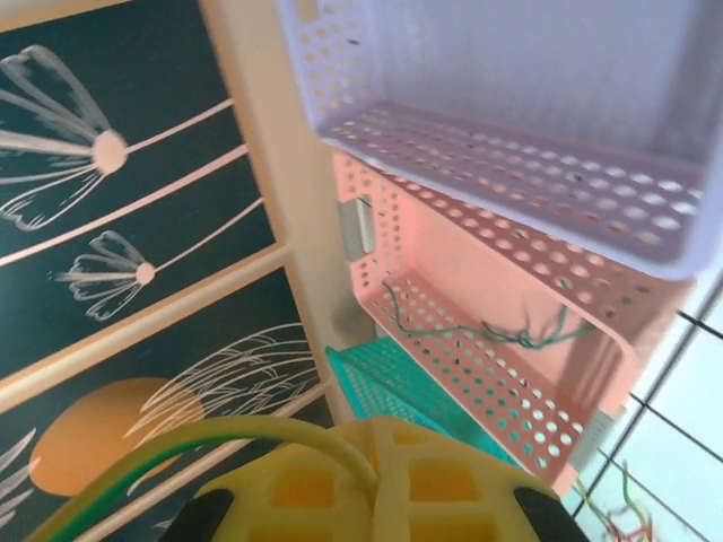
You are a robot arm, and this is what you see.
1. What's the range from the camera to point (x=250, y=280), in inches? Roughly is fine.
roughly 24 inches
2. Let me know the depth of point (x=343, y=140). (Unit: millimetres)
roughly 377 millimetres
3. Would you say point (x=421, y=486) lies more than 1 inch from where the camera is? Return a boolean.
true
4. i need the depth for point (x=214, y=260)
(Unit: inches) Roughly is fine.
roughly 23 inches
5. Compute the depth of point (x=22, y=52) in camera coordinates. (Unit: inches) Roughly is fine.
roughly 14 inches
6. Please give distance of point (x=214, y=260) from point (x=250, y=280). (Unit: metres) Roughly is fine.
roughly 0.07 metres
